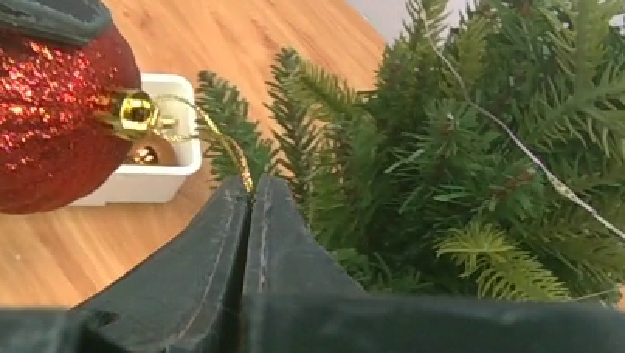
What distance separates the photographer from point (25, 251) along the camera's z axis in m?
0.498

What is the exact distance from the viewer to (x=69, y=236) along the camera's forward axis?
517mm

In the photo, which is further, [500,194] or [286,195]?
[500,194]

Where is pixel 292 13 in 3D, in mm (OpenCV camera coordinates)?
(-23, -186, 743)

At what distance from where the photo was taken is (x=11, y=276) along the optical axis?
1.593 ft

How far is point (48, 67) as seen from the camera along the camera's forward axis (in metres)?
0.140

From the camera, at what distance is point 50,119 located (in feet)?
0.464

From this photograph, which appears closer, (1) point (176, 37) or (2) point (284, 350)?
(2) point (284, 350)

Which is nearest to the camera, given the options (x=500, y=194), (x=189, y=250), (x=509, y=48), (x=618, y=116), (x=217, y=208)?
(x=189, y=250)

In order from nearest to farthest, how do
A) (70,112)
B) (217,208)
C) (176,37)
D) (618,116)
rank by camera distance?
(217,208), (70,112), (618,116), (176,37)

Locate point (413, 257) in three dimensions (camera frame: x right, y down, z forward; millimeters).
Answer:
(36, 29, 245)

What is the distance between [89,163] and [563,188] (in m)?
0.138

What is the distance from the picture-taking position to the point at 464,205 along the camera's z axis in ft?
0.721

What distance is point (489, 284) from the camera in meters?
0.217

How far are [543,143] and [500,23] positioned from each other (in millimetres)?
48

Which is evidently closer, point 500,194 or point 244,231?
point 244,231

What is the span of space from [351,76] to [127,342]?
0.690 meters

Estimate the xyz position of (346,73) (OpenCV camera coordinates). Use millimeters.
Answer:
(36, -112, 719)

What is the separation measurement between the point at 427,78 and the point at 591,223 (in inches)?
3.01

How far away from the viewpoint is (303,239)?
106mm

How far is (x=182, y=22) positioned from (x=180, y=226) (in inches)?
9.37

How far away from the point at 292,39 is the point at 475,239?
542mm

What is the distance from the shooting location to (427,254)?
0.240 m
